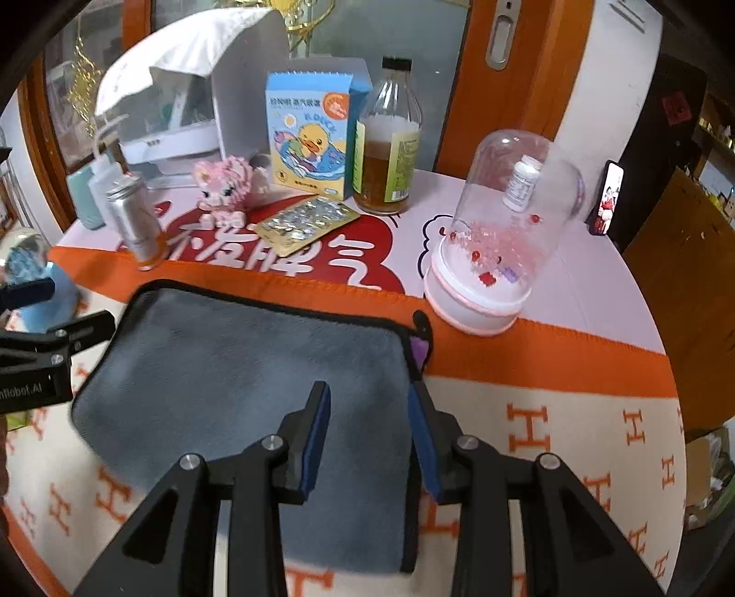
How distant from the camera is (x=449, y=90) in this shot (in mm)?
356

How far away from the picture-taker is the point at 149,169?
34.5 centimetres

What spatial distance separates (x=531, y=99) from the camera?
29.6 centimetres

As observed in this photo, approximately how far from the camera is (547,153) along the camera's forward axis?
14.1 cm

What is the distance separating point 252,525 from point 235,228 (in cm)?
33.7

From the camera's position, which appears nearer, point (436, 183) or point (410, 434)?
point (410, 434)

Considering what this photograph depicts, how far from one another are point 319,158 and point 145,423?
1.126 feet

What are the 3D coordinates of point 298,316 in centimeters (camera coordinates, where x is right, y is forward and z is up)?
(-5.8, 23.2, -0.1)

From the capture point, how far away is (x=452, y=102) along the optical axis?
0.35m

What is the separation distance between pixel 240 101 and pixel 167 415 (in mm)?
409

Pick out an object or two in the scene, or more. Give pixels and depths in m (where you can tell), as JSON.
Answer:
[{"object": "domed pink ornament", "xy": [501, 239], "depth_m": 0.195}, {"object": "purple tag", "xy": [421, 352]}]

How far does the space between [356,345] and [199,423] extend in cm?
13.6

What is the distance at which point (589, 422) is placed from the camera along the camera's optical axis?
0.664 ft

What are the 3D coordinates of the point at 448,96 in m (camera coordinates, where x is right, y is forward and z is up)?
(0.140, 0.365, 0.381)

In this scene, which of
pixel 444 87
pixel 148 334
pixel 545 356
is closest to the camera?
pixel 148 334

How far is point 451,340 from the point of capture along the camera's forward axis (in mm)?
246

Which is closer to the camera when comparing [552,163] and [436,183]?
[552,163]

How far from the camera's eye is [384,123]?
0.819 feet
